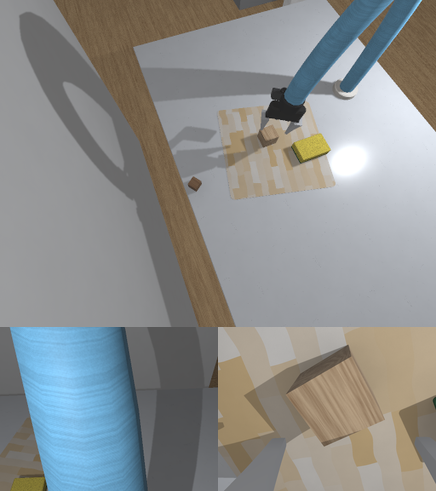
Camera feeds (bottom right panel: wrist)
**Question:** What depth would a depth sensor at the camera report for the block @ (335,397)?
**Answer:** 119 millimeters

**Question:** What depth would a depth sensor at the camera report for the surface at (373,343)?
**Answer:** 148 millimeters

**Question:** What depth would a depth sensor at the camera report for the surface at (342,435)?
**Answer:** 133 millimeters

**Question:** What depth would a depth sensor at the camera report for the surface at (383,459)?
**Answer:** 203 millimeters

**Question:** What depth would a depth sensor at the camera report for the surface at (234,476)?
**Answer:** 234 millimeters

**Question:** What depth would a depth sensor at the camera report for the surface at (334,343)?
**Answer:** 151 millimeters

